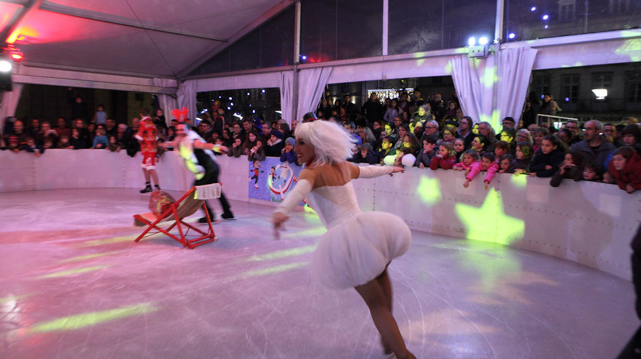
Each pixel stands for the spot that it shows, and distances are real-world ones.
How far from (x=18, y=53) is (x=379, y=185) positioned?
9.92 meters

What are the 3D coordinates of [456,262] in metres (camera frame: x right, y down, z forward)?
(1.64, 1.00, 5.29)

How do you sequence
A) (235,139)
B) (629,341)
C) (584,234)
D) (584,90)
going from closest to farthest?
(629,341)
(584,234)
(235,139)
(584,90)

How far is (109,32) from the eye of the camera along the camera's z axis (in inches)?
451

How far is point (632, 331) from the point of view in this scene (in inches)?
136

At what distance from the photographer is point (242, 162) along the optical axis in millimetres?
9829

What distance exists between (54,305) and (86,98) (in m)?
15.2

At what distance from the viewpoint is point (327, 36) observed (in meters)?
11.3

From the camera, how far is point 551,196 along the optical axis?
551cm

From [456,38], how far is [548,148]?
438cm

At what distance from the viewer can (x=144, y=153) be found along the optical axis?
33.9 ft

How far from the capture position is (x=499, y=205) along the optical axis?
6085 mm

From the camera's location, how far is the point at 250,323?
354 centimetres

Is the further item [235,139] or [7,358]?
[235,139]

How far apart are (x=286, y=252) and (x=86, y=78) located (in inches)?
419

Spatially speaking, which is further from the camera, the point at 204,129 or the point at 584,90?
the point at 584,90

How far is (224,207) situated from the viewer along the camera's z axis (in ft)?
25.4

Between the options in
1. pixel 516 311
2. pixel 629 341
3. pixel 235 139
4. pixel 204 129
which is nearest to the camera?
pixel 629 341

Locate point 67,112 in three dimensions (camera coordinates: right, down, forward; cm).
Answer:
(-971, -257, 1685)

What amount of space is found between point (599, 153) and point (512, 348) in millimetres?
3607

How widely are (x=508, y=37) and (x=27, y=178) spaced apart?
11625 mm

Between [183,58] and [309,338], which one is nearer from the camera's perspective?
[309,338]

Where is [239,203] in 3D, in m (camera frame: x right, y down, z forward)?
(-1.78, 0.52, 9.63)
